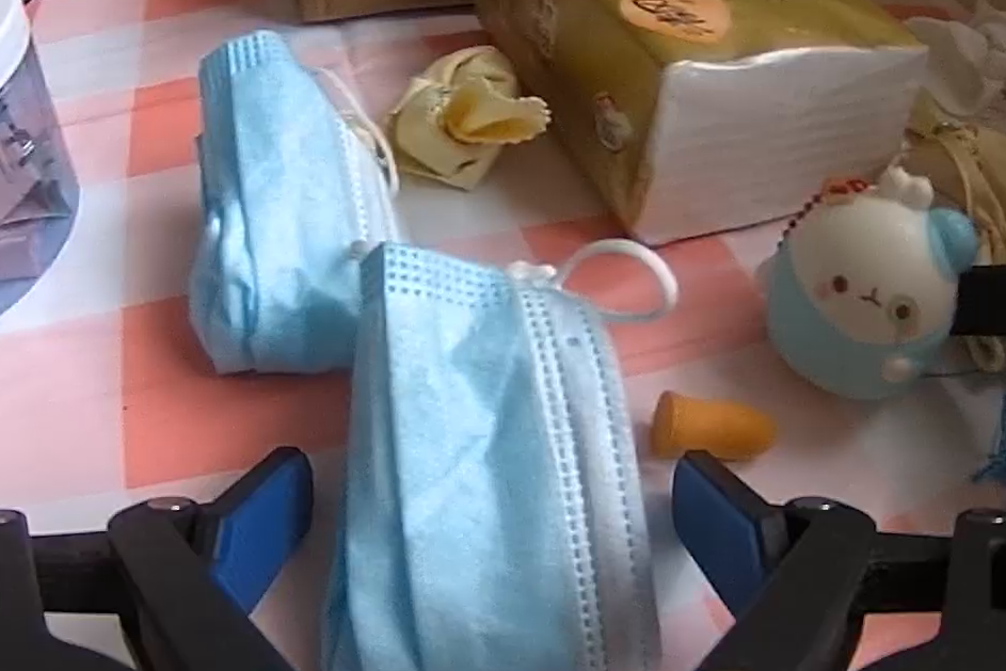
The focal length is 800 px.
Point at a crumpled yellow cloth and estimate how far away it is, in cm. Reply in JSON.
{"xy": [464, 114], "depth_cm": 20.7}
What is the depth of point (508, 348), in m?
0.142
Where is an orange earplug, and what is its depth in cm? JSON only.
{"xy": [709, 424], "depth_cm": 16.4}
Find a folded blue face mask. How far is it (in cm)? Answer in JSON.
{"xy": [485, 434], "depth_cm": 13.5}
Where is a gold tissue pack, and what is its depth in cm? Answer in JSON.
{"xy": [677, 40], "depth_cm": 18.4}
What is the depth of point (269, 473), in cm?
13.0
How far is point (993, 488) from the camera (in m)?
0.163
